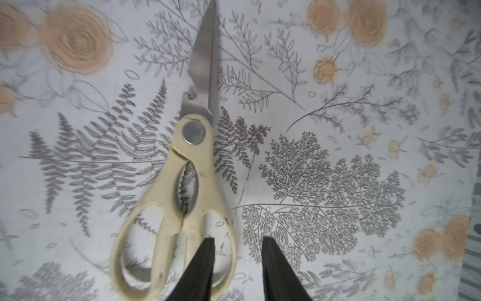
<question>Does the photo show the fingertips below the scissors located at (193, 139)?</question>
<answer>yes</answer>
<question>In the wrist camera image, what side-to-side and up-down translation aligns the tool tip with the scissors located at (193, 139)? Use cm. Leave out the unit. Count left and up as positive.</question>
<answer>(3.1, 4.4)</answer>
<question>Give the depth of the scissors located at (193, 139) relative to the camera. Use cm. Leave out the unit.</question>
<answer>11.2</answer>
